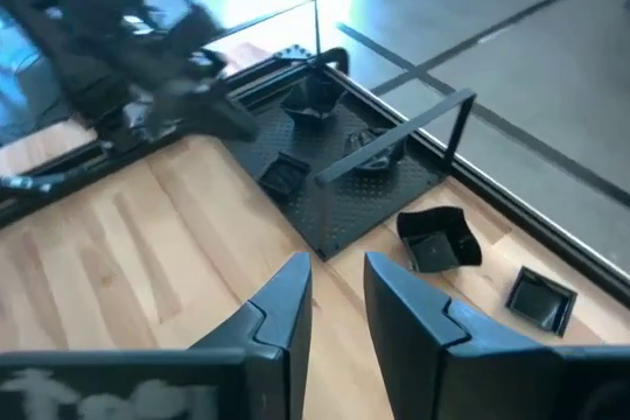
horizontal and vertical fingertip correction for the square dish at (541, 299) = right by 254 mm, then down by 194 mm
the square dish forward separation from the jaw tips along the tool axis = 271 mm
